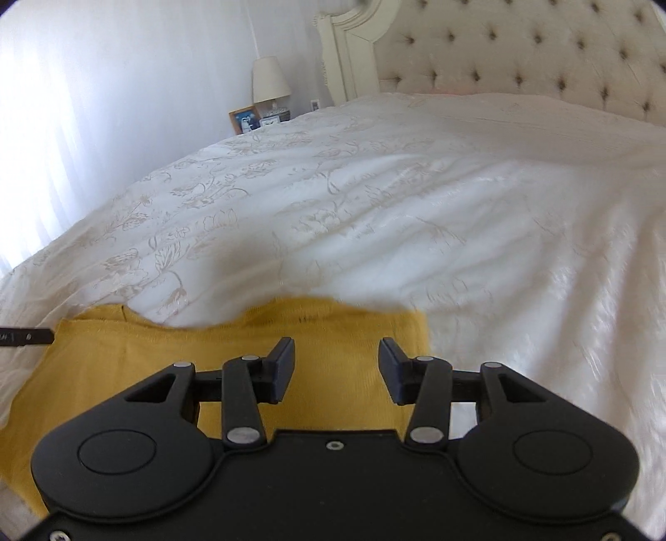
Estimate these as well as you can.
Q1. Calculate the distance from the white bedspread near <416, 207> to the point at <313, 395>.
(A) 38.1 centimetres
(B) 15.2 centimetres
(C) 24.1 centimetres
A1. C

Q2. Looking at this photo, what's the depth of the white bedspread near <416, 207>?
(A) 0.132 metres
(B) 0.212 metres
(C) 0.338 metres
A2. C

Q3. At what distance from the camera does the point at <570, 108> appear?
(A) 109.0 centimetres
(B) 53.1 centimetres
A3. B

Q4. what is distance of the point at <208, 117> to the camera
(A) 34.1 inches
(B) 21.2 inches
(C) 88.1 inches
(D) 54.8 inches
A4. D

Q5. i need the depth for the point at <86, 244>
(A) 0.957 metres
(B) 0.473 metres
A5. B

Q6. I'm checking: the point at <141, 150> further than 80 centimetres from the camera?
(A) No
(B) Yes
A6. B

